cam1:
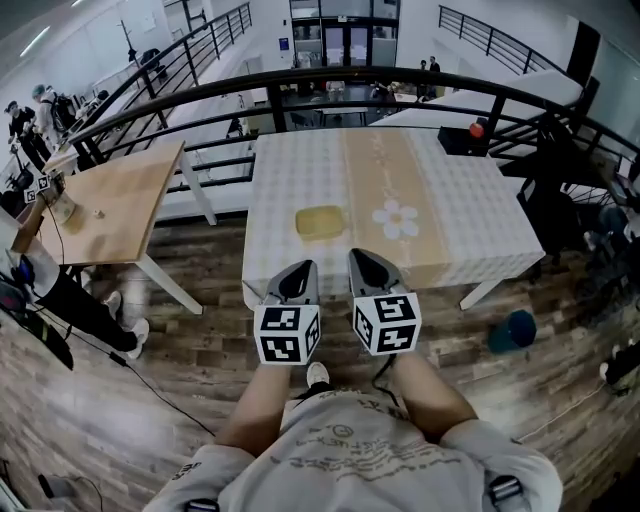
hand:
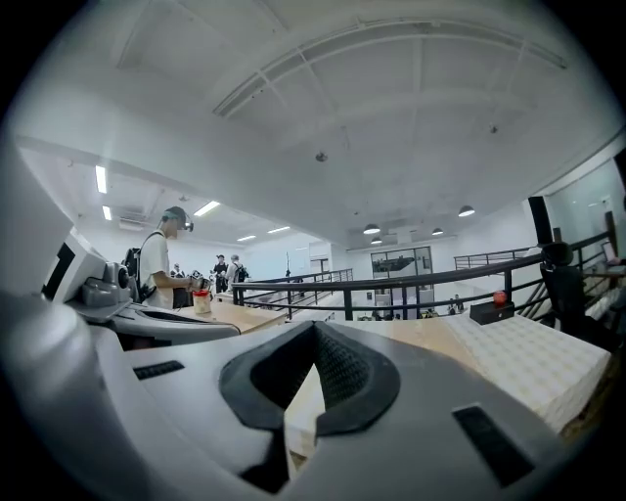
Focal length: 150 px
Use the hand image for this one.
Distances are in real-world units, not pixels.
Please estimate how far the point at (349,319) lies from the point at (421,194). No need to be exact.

about 5.2 m

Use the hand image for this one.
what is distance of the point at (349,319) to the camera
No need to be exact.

about 1.2 m

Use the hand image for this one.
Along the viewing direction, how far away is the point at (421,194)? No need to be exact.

about 4.3 m

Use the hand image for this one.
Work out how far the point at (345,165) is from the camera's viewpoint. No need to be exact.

about 3.3 m

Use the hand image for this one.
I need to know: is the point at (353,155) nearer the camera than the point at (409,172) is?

yes

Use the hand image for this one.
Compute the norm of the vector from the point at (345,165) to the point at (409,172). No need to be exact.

about 1.9 m

